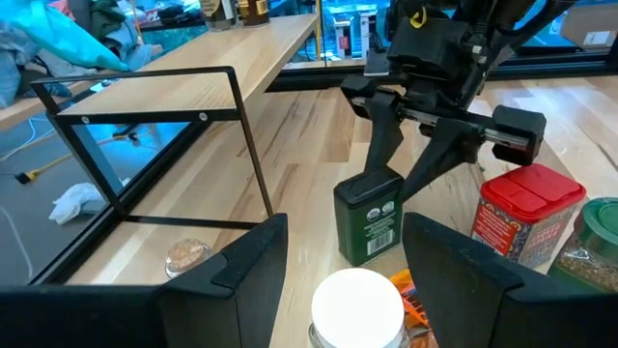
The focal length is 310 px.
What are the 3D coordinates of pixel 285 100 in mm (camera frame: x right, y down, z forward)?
(-54, -158, 640)

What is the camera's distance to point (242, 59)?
37.6 centimetres

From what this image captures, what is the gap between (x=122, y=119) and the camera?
27.2cm

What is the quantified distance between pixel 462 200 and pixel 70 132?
0.410m

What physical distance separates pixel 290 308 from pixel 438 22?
0.258m

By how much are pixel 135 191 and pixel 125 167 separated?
70mm

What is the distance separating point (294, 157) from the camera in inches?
18.25

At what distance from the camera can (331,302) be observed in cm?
15.4

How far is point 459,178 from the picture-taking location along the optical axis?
0.382 metres

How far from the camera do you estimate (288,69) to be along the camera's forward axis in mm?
732

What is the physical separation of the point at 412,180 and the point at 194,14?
6.858ft

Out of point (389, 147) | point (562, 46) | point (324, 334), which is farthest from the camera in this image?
point (562, 46)

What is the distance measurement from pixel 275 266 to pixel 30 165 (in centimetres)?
296.3

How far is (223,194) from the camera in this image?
41.3cm

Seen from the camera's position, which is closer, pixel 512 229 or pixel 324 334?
pixel 324 334

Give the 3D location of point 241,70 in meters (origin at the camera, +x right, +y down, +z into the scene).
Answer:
(-0.077, -0.118, 0.342)

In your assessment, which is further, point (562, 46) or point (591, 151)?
point (562, 46)

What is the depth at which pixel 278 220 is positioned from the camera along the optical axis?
0.098m

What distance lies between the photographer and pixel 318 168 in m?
0.434

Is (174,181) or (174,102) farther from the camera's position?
(174,181)

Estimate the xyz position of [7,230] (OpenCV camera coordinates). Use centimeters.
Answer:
(-164.0, 28.6, 166.8)

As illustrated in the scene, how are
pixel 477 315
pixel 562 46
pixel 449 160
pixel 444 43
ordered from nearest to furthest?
1. pixel 477 315
2. pixel 444 43
3. pixel 449 160
4. pixel 562 46

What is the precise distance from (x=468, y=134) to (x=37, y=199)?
241.8 cm
